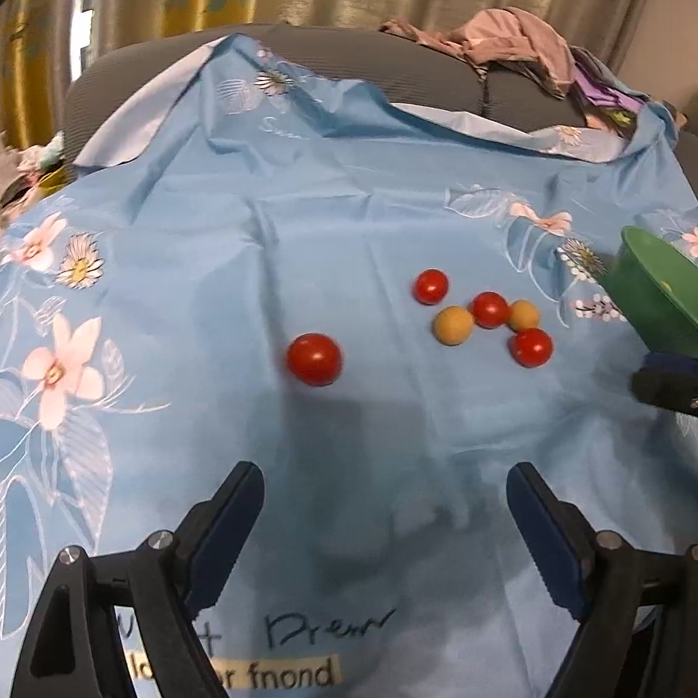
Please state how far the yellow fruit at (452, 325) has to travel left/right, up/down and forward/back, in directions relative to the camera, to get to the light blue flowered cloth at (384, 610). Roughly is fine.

Left: 4 cm, down: 13 cm and back: 11 cm

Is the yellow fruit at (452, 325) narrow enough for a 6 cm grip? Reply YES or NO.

YES

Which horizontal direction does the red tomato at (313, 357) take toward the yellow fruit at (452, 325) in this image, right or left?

Right

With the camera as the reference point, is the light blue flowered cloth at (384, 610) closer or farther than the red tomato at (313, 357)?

Closer

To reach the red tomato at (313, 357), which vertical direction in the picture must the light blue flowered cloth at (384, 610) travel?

Up

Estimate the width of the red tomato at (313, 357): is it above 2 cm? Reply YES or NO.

YES

